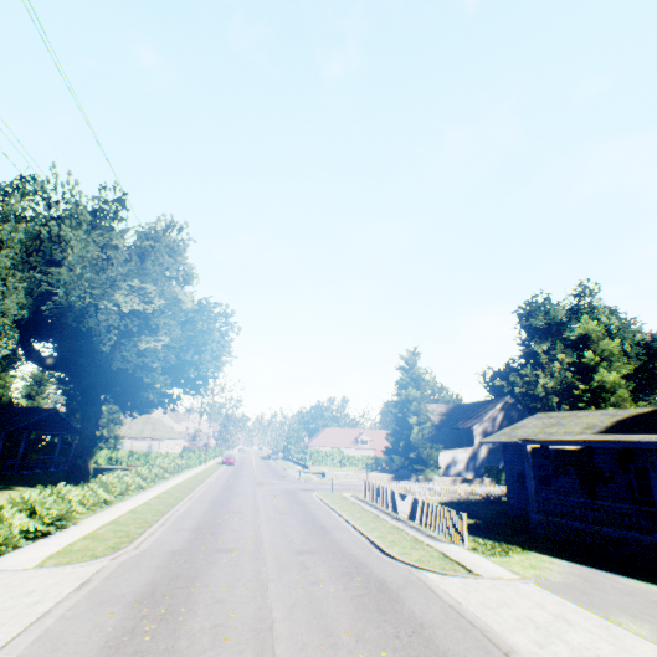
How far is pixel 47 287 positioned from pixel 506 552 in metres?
27.6

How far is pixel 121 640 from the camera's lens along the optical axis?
7.19 metres

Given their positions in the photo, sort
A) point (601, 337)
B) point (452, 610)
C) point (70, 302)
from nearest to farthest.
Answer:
point (452, 610)
point (70, 302)
point (601, 337)

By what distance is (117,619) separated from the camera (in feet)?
26.2

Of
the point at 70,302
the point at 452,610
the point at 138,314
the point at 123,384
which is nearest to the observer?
the point at 452,610

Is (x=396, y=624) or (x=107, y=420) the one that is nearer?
(x=396, y=624)

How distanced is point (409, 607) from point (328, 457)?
219ft

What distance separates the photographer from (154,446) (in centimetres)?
7347

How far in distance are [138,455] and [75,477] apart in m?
21.4

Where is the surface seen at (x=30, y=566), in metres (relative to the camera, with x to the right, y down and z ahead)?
(-8.11, 6.48, 10.38)

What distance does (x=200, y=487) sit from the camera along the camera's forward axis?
3065cm

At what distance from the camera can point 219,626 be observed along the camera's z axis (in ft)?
26.4

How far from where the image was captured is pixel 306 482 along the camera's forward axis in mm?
39855

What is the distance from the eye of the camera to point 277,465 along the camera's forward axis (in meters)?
69.2

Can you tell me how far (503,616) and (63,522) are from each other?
14.9 m

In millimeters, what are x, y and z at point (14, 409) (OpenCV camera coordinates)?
(-29685, 7646, 35787)

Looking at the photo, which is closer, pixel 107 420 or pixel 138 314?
pixel 138 314

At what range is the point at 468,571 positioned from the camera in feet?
41.7

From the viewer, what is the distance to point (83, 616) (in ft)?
26.1

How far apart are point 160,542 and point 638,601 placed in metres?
14.8

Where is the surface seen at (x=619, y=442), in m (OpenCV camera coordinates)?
(11.48, 4.55, 16.61)

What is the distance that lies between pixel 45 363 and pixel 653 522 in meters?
37.7

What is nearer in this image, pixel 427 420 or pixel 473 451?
pixel 427 420
